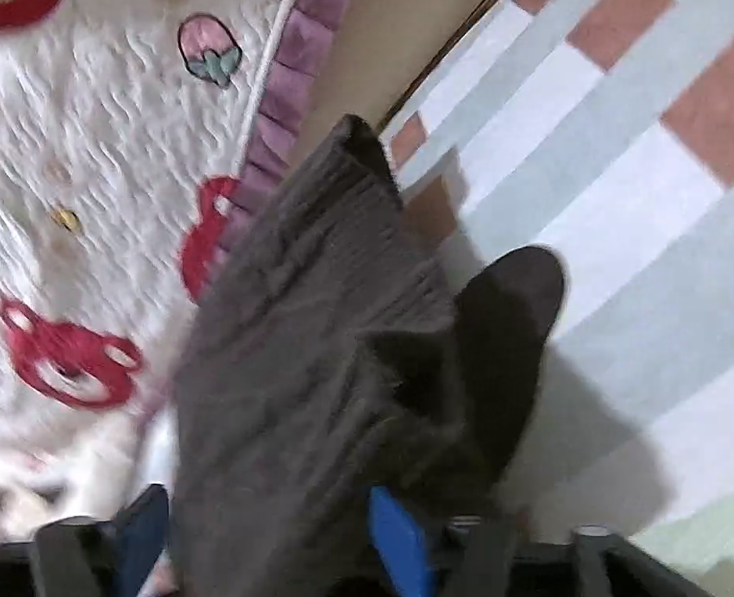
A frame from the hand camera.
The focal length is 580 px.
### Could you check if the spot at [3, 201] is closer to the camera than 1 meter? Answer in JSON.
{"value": true}

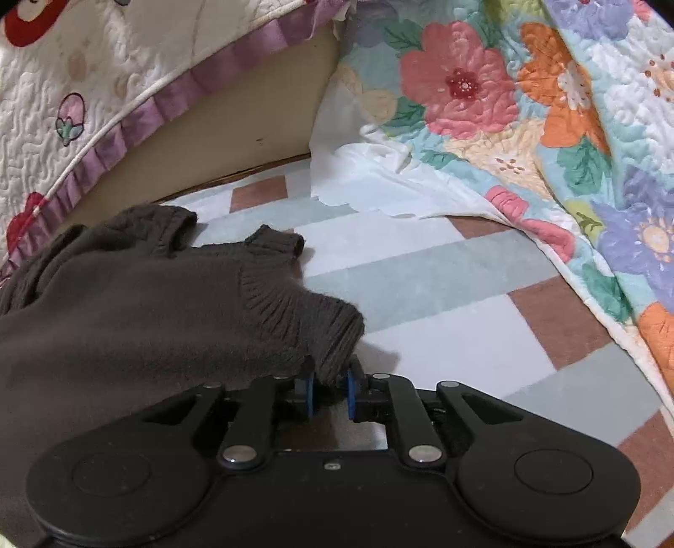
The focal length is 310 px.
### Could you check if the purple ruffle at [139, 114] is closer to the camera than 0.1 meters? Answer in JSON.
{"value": false}

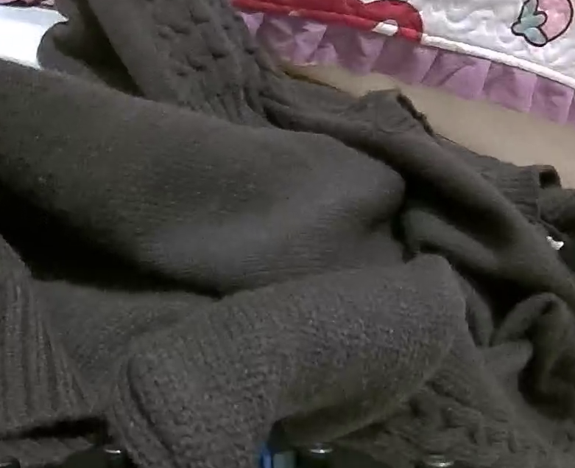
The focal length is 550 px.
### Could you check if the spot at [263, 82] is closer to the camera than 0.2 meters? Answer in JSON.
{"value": false}

